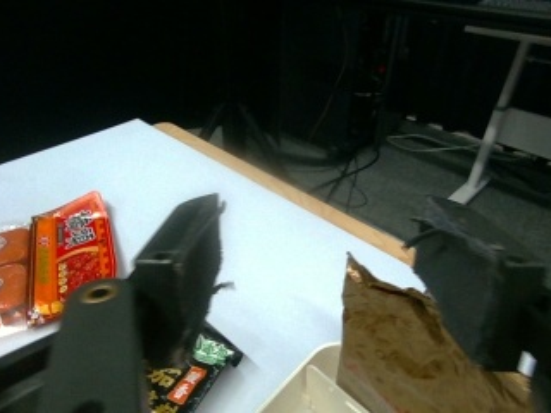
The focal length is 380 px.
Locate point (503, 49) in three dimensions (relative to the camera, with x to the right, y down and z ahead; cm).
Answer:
(105.9, -73.1, 170.4)

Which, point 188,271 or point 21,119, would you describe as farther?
point 21,119

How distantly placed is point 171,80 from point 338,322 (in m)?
1.418

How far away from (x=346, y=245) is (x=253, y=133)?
4.386 ft

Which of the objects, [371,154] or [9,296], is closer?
[9,296]

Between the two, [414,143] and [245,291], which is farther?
[414,143]

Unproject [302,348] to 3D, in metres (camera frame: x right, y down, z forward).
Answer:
(0.025, 0.131, 0.344)

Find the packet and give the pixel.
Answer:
[408,353]

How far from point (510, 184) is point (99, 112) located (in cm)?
175.0

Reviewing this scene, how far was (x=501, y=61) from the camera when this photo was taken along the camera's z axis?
1729 millimetres

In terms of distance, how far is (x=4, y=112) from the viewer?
1117 millimetres

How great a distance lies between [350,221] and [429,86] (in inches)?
69.97

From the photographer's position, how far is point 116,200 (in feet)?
1.736

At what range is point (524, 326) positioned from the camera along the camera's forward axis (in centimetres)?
6.9

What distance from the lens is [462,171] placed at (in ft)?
5.795

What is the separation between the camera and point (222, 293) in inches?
15.61

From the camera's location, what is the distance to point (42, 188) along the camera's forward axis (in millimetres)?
551

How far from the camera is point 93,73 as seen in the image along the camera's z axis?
127.8cm
